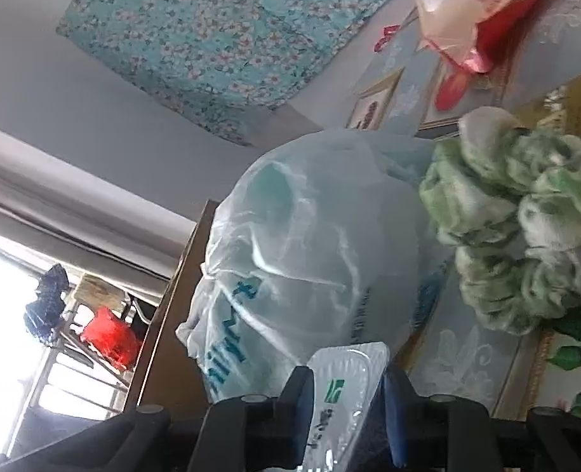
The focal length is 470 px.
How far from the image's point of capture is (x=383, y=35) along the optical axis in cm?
178.0

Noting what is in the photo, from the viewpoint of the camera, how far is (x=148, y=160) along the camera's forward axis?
189.7 centimetres

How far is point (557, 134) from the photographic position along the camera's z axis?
137 mm

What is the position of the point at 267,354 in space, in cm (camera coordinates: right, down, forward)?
(-1.4, 6.8, 27.2)

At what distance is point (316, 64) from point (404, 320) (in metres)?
1.825

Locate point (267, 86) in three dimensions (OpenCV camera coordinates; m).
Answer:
(-0.107, -0.645, 1.996)

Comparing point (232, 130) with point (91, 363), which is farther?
point (91, 363)

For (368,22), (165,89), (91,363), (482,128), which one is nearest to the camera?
(482,128)

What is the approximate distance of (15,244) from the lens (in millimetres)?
1775

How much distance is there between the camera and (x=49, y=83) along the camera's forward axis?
184.4cm

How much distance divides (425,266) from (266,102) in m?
1.908

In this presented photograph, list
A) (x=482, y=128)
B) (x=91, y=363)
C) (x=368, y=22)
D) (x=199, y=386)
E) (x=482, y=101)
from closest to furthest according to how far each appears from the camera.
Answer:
(x=482, y=128) < (x=482, y=101) < (x=199, y=386) < (x=368, y=22) < (x=91, y=363)

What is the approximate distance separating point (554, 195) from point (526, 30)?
0.205 meters

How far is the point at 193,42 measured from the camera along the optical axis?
6.276 ft

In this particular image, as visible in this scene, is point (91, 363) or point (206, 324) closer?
point (206, 324)

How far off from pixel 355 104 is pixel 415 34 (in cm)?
13.2

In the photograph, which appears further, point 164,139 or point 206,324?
point 164,139

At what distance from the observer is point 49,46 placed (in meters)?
1.945

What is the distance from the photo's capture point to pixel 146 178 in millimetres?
1835

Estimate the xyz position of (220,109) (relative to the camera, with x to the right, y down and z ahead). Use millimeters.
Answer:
(-323, -574, 2113)

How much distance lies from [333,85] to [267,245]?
183.6 centimetres

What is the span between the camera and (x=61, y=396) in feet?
8.301

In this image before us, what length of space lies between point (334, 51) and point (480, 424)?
76.79 inches
